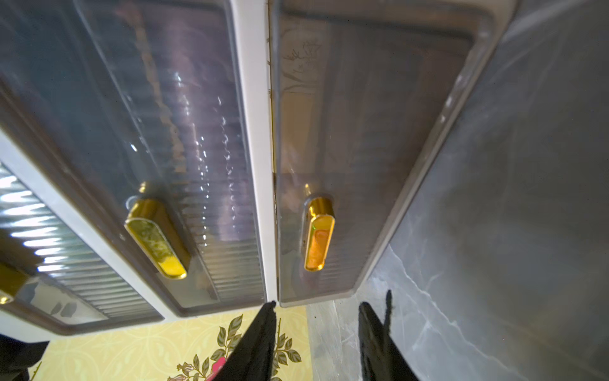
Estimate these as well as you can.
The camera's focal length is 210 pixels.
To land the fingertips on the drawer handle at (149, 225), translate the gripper 70 mm left, 34 mm up and 13 mm forward.
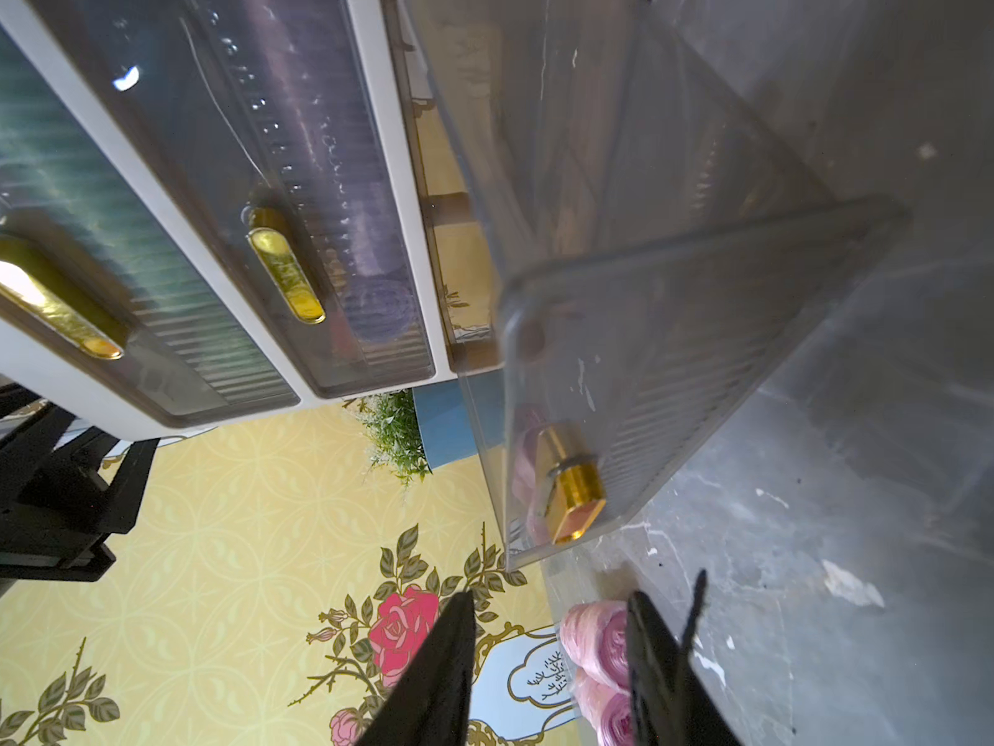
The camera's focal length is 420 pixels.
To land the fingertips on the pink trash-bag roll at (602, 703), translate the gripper 37 mm right, 183 mm down and 77 mm forward.
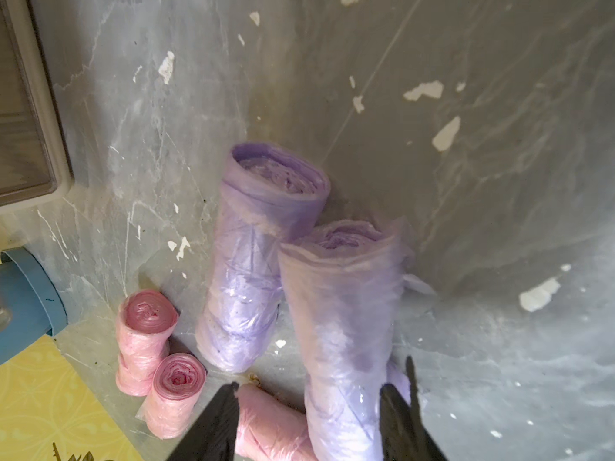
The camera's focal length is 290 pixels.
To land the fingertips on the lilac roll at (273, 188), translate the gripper 10 mm left, 57 mm up and 28 mm forward.
